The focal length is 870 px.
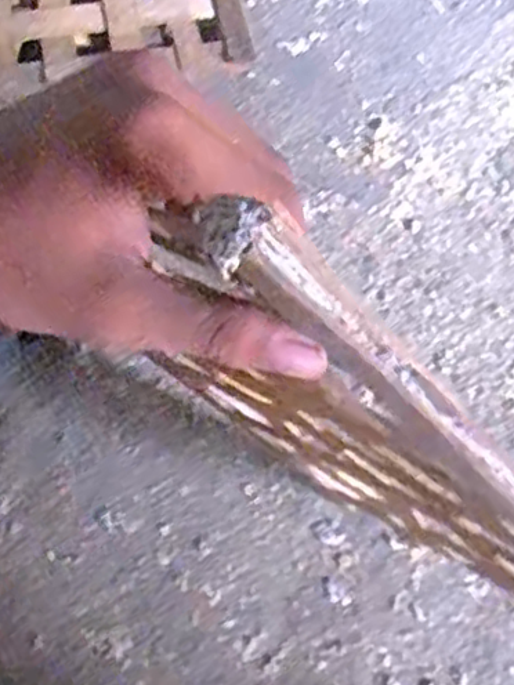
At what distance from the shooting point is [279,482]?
2.586 ft

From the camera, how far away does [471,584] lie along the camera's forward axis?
783 mm

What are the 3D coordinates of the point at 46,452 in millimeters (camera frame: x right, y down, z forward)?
(-187, 96, 770)

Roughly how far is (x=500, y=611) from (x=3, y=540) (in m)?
0.420

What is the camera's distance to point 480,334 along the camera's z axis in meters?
0.865

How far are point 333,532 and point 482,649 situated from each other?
0.484 feet

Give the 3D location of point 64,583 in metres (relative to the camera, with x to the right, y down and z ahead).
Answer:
(-0.163, 0.200, 0.743)

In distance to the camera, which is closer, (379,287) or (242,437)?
(242,437)

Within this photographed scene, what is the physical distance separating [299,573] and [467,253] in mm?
357

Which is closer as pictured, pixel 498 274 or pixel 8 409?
pixel 8 409

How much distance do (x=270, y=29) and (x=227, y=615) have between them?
60.5cm

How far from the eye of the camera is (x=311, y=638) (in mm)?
760

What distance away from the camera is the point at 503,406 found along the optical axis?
2.778 ft

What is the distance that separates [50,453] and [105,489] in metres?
0.058

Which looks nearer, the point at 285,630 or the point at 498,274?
the point at 285,630

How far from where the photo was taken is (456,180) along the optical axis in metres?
0.918

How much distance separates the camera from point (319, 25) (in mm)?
956

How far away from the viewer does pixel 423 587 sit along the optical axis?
779 millimetres

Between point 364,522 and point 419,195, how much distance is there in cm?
33.8

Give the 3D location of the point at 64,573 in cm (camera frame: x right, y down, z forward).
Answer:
(-16.3, 19.3, 74.6)

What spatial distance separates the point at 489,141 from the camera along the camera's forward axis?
3.078ft
